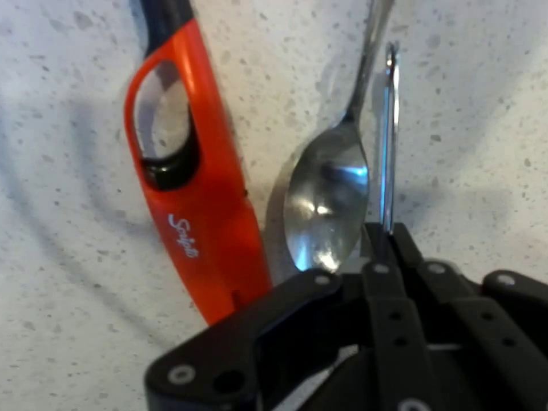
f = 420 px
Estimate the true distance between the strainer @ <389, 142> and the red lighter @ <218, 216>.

8.0 cm

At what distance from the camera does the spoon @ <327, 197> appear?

18.0 cm

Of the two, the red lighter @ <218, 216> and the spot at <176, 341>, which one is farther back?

The spot at <176, 341>

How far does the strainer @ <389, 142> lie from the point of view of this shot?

17.9 cm

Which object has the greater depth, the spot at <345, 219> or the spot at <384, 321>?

The spot at <345, 219>

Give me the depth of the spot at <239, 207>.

16.6 cm

